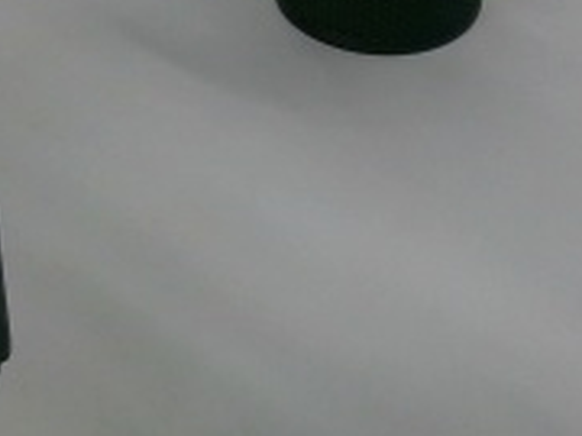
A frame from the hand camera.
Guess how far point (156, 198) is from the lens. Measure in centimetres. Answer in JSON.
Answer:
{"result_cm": 21.5}
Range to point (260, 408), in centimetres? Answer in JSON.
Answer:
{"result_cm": 17.5}
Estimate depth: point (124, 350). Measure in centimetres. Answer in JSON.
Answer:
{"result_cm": 18.4}
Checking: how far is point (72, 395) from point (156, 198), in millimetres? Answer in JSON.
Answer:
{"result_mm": 65}
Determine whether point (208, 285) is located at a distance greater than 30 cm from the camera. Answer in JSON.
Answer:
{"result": false}
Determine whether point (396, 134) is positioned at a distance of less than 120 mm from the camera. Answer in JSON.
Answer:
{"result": false}
